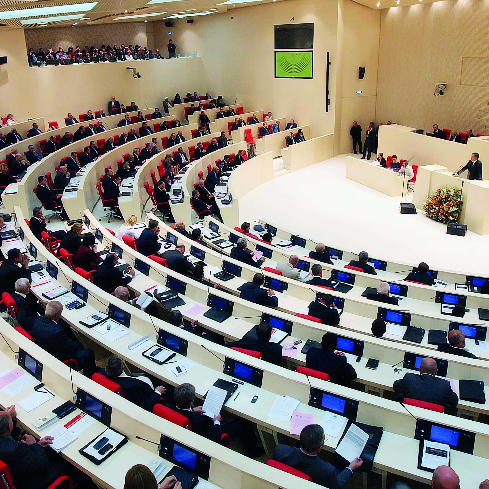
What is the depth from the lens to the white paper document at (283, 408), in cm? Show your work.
Edges: (289, 396), (277, 419)
Actual size parallel to the image plane ≈ 23.0 cm
Size in pixels = sqrt((289 - 277)^2 + (419 - 396)^2) = 26 px
Focal length ≈ 500 px
Depth = focal length * actual size / size in pixels = 500 * 23.0 / 26 = 442.3 cm
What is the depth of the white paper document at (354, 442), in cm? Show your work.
Edges: (362, 429), (343, 458)
Actual size parallel to the image plane ≈ 27.6 cm
Size in pixels = sqrt((362 - 343)^2 + (458 - 429)^2) = 35 px
Depth = focal length * actual size / size in pixels = 500 * 27.6 / 35 = 394.3 cm
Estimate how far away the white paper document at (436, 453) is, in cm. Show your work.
Edges: (419, 455), (450, 455)
Actual size parallel to the image plane ≈ 24.6 cm
Size in pixels = 450 - 419 = 31 px
Depth = focal length * actual size / size in pixels = 500 * 24.6 / 31 = 396.8 cm
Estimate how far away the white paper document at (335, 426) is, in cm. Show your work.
Edges: (336, 414), (326, 435)
Actual size parallel to the image plane ≈ 20.1 cm
Size in pixels = sqrt((336 - 326)^2 + (435 - 414)^2) = 23 px
Depth = focal length * actual size / size in pixels = 500 * 20.1 / 23 = 437.0 cm
